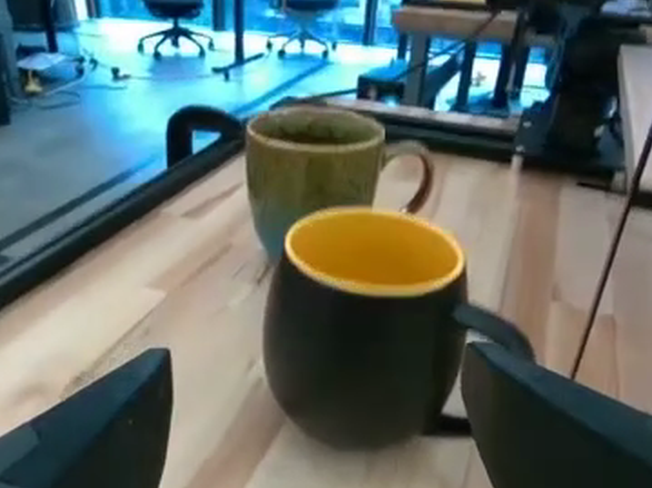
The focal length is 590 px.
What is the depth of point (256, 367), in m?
0.381
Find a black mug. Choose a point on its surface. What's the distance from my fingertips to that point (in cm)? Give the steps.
Where the fingertips would meet: at (314, 371), depth ≈ 11.0 cm
Black mug: at (369, 318), depth ≈ 26.4 cm
Ahead = object depth - fingertip depth = 26.4 - 11.0 = 15.4 cm
Right of the fingertips ≈ 3.9 cm
Down from the fingertips ≈ 0.3 cm
Distance = √(ahead² + right² + down²) = √(15.4² + 3.9² + 0.3²) = 15.9 cm
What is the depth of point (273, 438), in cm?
32.9
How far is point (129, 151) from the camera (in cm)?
316.2
